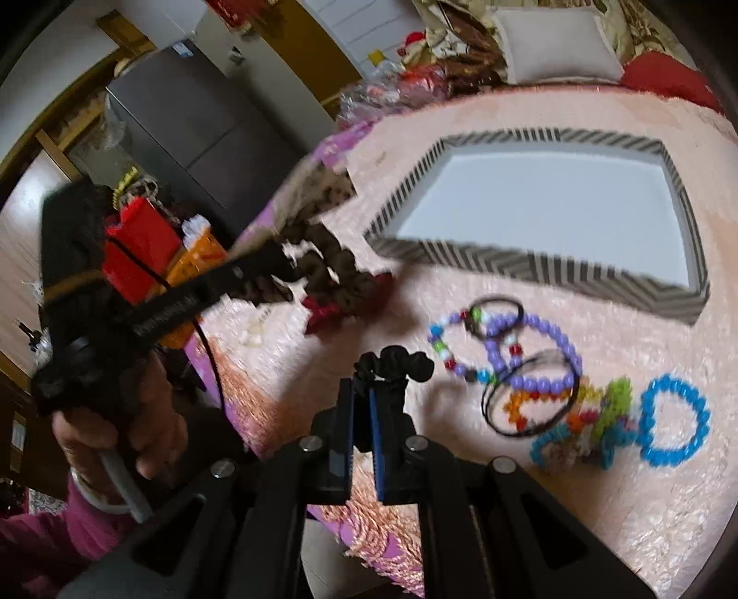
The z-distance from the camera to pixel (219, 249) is 0.596 m.
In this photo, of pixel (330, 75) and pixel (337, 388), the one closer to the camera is pixel (337, 388).
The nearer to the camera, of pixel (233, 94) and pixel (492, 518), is pixel (492, 518).
